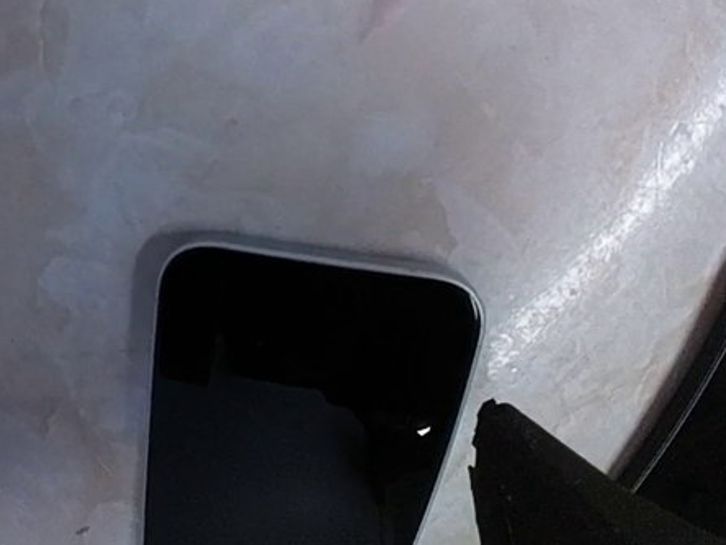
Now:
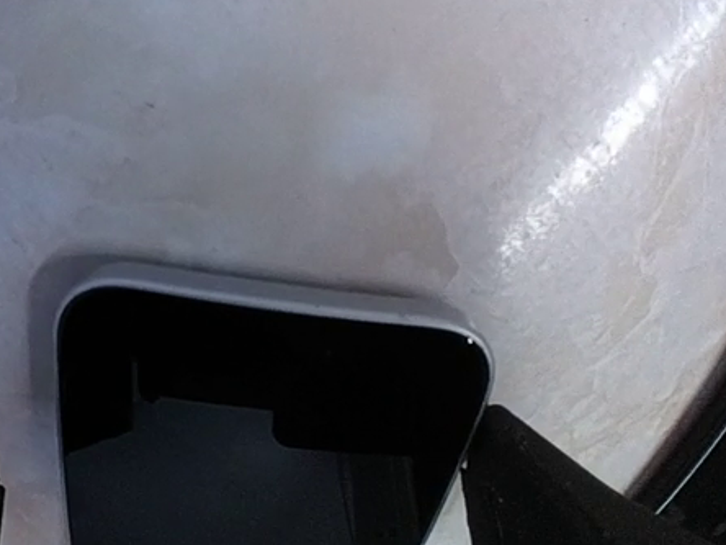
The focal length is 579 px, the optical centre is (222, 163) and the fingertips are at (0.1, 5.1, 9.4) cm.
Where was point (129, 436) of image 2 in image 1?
[207, 390]
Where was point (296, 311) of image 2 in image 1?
[336, 265]
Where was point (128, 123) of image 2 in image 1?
[217, 134]
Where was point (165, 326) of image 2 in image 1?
[241, 277]
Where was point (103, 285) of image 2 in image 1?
[197, 246]
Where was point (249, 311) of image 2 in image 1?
[302, 264]
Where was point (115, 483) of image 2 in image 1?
[191, 418]
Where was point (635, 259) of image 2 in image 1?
[601, 241]
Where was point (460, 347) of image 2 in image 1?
[456, 296]
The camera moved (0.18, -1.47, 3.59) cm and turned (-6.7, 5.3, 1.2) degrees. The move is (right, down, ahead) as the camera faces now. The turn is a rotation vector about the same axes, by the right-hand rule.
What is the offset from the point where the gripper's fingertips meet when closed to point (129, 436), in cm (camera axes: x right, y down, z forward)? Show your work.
Same point in image 1: (207, 390)
Lens distortion: too large to triangulate
Depth ≈ 9.0 cm
Right of the camera ≈ -1.6 cm
Down from the camera ≈ 4.6 cm
From the fingertips = (right, down, depth) - fingertips = (-1.6, 4.6, 9.0) - (0.1, 5.1, 9.4) = (-1.7, -0.5, -0.4) cm
Would the fingertips close on that exact spot? yes
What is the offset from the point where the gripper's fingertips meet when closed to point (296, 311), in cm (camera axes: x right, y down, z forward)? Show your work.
Same point in image 1: (336, 265)
Lens distortion: small
With the camera's turn undone = (336, 265) rotated by (6.7, -5.3, -1.2) degrees = (281, 194)
Shift in y = 194 - 311 = -117 px
Pixels from centre = 194 - 163 = 31 px
Depth = (focal length · move down - pixels from centre · move ahead) / shift = (579 · (-1.47) - 31 · 3.59) / (-117) = (-851.13 - 111.29) / (-117) = -962.42 / (-117) = 8.2 cm
Right of the camera = (x - centre x) · depth / focal length = (296 - 222) · 8.2 / 579 = 1.0 cm
Down from the camera = (y - centre y) · depth / focal length = (311 - 163) · 8.2 / 579 = 2.1 cm
From the fingertips = (right, down, depth) - fingertips = (1.0, 2.1, 8.2) - (0.1, 5.1, 9.4) = (0.9, -3.0, -1.2) cm
Would the fingertips close on that exact spot? no
